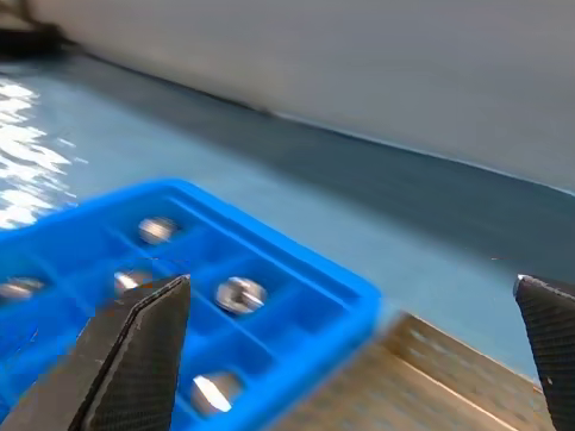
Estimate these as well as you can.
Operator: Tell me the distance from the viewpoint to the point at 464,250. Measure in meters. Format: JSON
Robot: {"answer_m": 0.413}
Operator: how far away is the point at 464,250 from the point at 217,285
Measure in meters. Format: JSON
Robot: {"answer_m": 0.228}
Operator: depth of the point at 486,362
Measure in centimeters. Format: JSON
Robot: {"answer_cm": 26.6}
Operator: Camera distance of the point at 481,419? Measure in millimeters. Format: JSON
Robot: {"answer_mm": 267}
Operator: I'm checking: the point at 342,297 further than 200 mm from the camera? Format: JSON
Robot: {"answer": true}
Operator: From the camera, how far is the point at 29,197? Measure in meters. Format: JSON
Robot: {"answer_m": 0.473}
